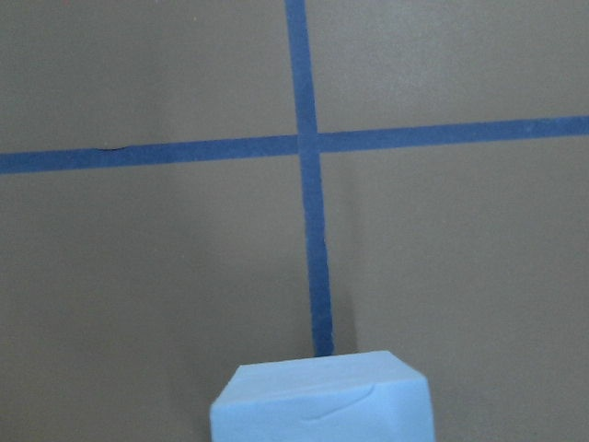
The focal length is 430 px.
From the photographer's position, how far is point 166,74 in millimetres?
209

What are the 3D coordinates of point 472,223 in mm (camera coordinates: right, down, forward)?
(85, 0, 205)

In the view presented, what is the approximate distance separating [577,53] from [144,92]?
216 mm

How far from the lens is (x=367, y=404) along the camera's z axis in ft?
0.402

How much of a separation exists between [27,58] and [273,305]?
0.561 feet

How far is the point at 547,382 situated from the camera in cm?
19.9

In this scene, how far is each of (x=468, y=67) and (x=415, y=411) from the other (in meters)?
0.167

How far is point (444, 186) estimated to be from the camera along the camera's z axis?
0.206 m

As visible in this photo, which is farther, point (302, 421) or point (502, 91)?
point (502, 91)

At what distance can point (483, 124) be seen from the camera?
0.686 feet

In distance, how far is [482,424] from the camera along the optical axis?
7.74 inches

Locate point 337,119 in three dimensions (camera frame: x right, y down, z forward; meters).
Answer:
(0.021, -0.051, 0.209)

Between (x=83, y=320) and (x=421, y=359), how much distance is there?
0.519 feet

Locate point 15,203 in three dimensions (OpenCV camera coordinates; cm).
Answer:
(-13.3, -0.9, 20.3)

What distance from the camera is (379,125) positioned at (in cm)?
20.9

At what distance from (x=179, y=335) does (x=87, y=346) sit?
0.140ft

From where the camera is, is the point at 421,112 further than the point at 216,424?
Yes

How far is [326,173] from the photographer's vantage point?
0.677 ft

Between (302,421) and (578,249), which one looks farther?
(578,249)

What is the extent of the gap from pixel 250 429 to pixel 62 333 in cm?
12.3

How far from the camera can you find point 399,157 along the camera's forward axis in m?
0.207
